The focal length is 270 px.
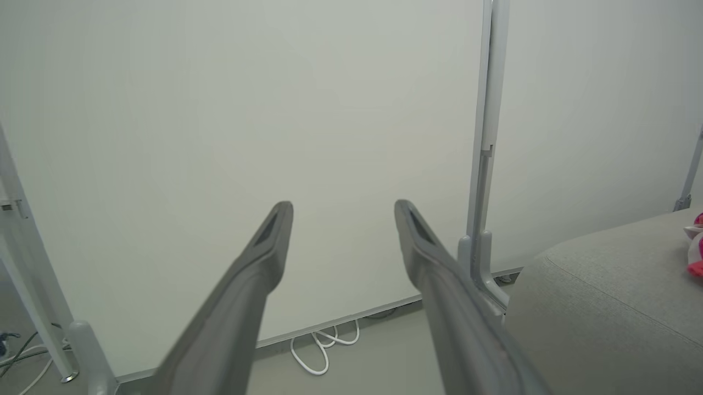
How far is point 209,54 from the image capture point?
0.481 metres

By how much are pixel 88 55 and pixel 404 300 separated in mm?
888

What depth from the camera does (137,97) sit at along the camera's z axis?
46.4cm

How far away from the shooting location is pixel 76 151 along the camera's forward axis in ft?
1.491

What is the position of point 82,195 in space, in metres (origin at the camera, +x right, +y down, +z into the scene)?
(-0.497, 0.012, 0.475)

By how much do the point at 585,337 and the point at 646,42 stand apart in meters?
1.012

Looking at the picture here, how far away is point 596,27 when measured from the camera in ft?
2.400

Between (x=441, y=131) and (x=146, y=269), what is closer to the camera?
(x=146, y=269)

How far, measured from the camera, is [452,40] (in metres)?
0.620

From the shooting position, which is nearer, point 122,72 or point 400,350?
point 122,72

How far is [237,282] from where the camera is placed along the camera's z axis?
2.83 inches

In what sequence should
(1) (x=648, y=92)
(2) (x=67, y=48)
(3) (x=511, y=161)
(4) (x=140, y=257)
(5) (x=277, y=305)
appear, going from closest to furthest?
(2) (x=67, y=48), (4) (x=140, y=257), (5) (x=277, y=305), (3) (x=511, y=161), (1) (x=648, y=92)

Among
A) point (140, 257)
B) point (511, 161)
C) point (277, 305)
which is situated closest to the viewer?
point (140, 257)

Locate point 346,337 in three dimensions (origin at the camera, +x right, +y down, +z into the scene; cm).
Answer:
(-1.4, 42.5, 75.8)

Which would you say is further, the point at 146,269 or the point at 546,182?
the point at 546,182

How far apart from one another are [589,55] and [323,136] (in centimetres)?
82.2

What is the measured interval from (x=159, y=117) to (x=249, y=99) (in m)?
0.164

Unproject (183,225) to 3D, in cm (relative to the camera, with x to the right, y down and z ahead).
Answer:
(-34.4, 7.6, 54.3)

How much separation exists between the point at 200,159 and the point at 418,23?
1.786ft

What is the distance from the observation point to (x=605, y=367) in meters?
0.371

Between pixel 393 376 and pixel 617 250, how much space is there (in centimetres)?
54.1

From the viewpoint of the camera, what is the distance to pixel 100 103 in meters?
0.449

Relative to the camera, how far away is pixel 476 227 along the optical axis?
808 millimetres
